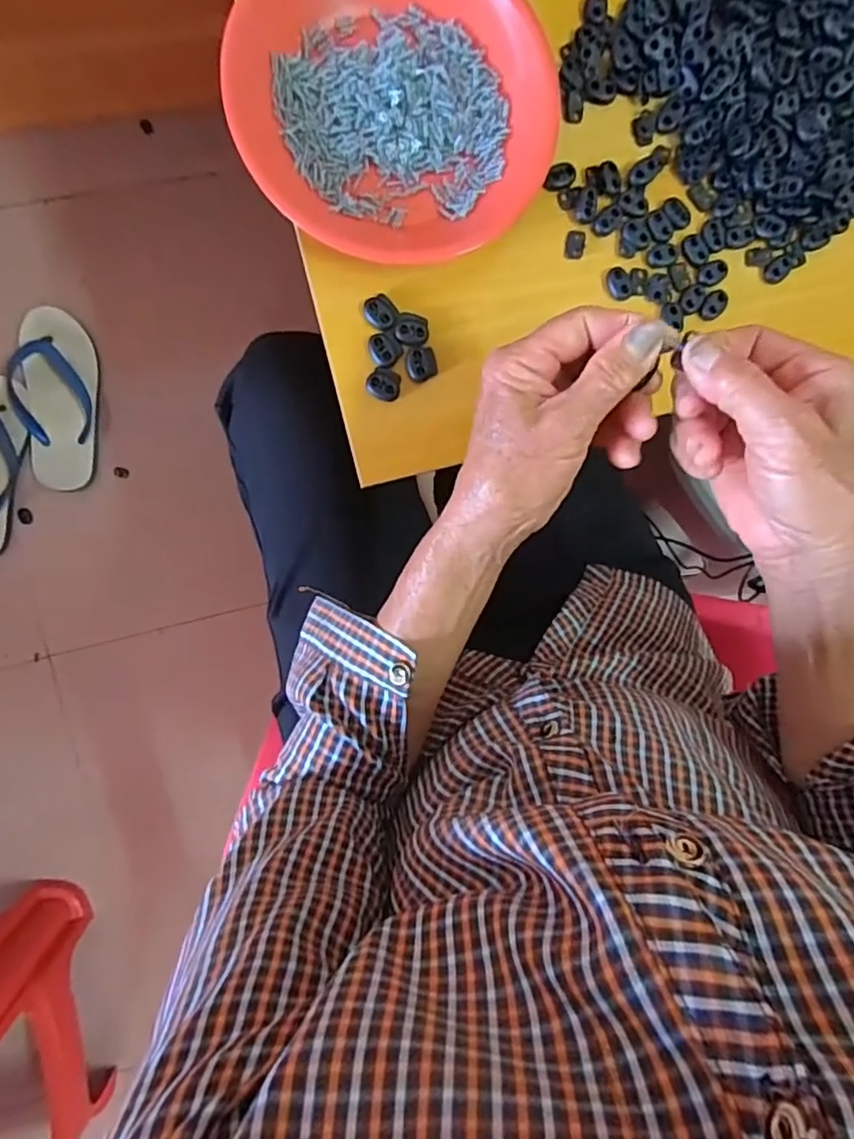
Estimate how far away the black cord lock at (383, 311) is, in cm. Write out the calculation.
Edges: (369, 298), (392, 328)
Actual size ≈ 2.4 cm
Size in pixels = sqrt((392 - 369)^2 + (328 - 298)^2) = 38 px
Focal length ≈ 600 px
Depth = focal length * actual size / size in pixels = 600 * 2.4 / 38 = 37.9 cm
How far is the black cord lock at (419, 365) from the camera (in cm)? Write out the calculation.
Edges: (421, 346), (421, 384)
Actual size ≈ 2.4 cm
Size in pixels = 384 - 346 = 38 px
Depth = focal length * actual size / size in pixels = 600 * 2.4 / 38 = 37.9 cm
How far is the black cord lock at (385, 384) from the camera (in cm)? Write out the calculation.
Edges: (365, 384), (400, 384)
Actual size ≈ 2.3 cm
Size in pixels = 400 - 365 = 35 px
Depth = focal length * actual size / size in pixels = 600 * 2.3 / 35 = 39.4 cm
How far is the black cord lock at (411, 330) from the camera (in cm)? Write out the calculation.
Edges: (393, 330), (429, 330)
Actual size ≈ 2.3 cm
Size in pixels = 429 - 393 = 36 px
Depth = focal length * actual size / size in pixels = 600 * 2.3 / 36 = 38.3 cm
